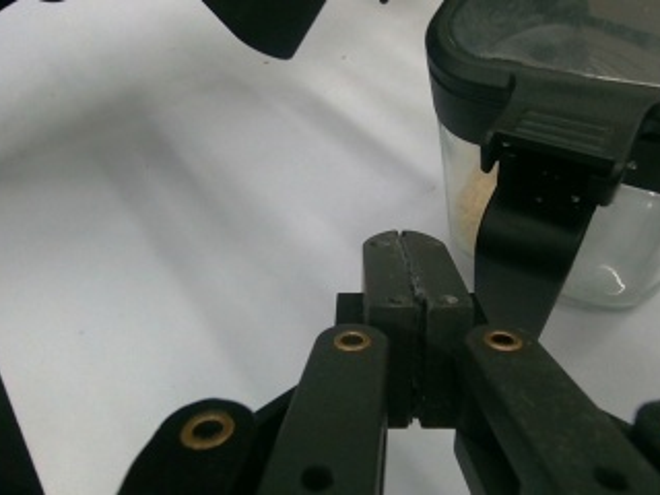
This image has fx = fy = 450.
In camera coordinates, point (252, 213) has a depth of 8 inches.
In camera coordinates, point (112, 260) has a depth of 8 inches.
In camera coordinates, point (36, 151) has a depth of 11 inches.
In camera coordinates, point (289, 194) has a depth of 8 inches.
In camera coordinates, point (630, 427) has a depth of 2 inches.
